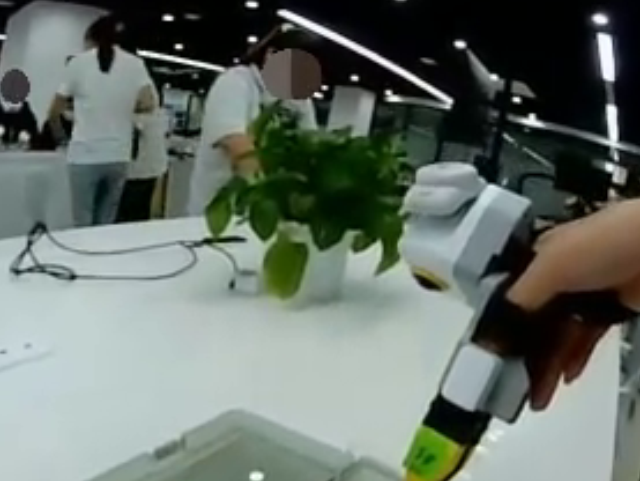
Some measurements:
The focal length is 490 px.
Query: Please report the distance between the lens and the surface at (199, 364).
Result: The surface at (199, 364) sits about 51.4 centimetres away.
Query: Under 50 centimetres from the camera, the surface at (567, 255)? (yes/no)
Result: yes
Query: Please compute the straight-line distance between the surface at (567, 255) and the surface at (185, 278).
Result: roughly 69.9 centimetres
